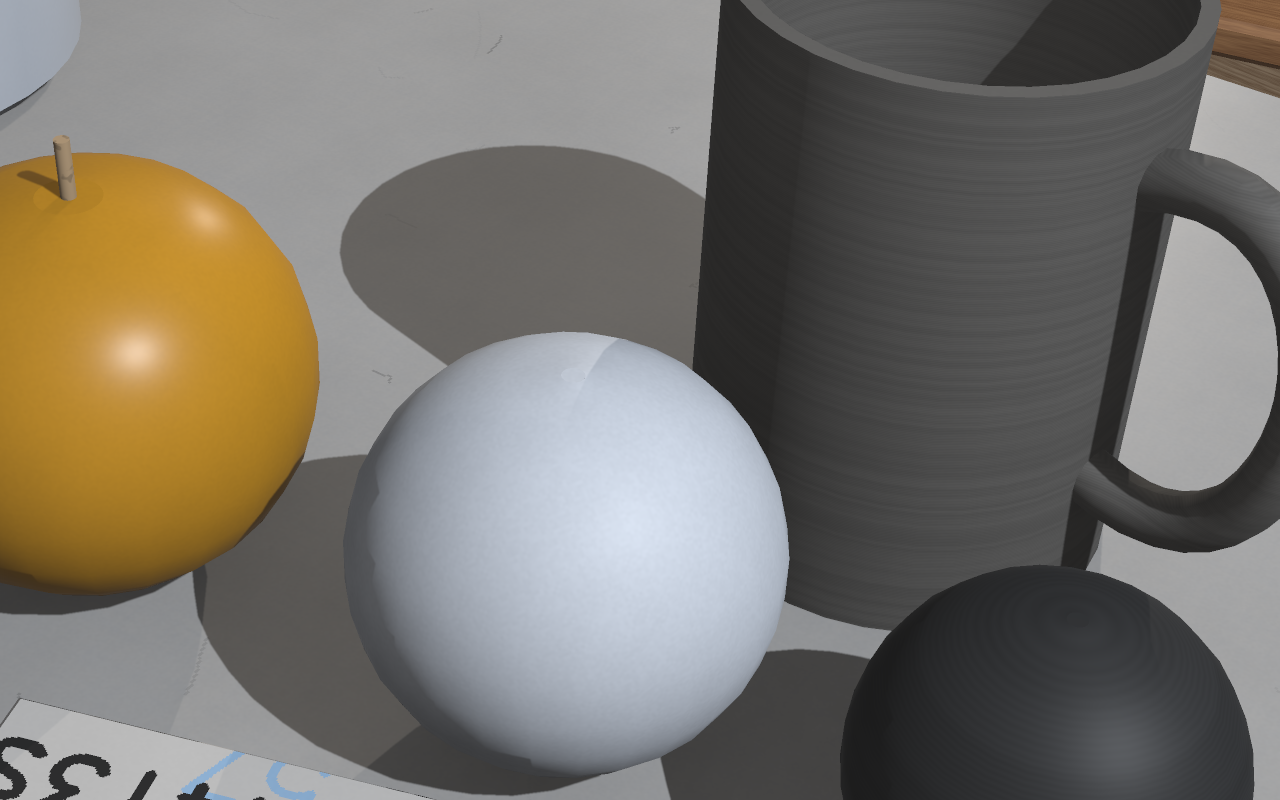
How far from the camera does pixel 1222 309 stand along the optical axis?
0.453 meters

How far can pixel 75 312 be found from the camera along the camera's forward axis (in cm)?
32.8

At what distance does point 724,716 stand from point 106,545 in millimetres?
100

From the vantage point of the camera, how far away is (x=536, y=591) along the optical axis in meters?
0.300

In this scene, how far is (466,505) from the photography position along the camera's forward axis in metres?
0.304

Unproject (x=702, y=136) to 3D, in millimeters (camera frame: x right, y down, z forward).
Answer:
(14, -59, 498)

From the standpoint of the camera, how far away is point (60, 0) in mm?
495

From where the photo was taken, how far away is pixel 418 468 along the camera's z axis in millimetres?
311

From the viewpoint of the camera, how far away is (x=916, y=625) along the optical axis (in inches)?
11.97

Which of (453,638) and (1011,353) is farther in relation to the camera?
(1011,353)

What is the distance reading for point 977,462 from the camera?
13.79 inches

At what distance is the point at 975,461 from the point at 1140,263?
0.040 m

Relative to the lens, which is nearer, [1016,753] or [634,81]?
[1016,753]

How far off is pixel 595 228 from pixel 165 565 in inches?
5.83

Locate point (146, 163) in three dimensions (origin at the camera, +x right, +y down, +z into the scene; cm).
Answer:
(-8.0, -3.8, 35.8)

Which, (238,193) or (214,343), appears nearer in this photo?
(214,343)
